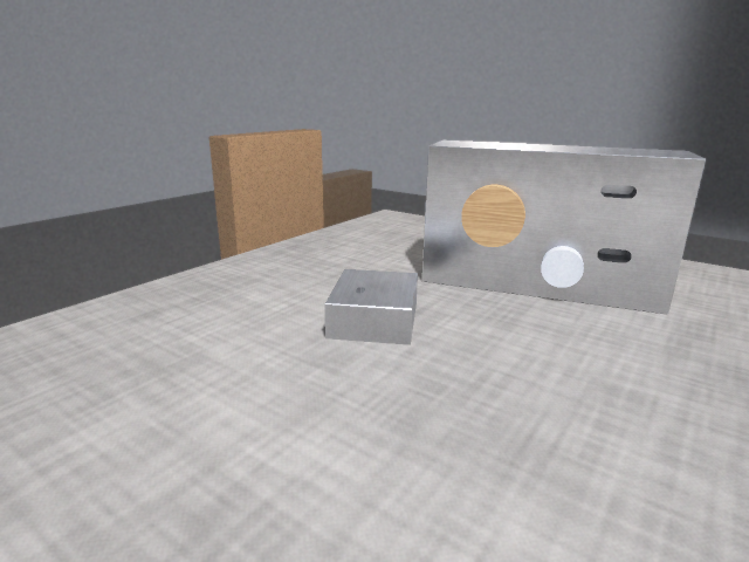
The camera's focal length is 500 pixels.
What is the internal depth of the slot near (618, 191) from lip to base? 16 mm
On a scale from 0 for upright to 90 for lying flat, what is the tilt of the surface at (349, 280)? 90 deg
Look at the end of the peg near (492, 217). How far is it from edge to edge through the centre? 45 mm
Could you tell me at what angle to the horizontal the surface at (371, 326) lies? 90 deg
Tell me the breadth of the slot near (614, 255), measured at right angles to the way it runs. 9 mm
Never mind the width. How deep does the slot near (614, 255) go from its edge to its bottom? 19 mm
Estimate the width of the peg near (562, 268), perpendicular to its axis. 28 mm
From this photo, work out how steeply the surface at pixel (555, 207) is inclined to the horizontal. 90 deg
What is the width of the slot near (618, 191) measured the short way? 9 mm
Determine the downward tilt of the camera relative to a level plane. 21 deg
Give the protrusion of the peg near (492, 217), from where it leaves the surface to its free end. 7 mm
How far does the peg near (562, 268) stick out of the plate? 10 mm
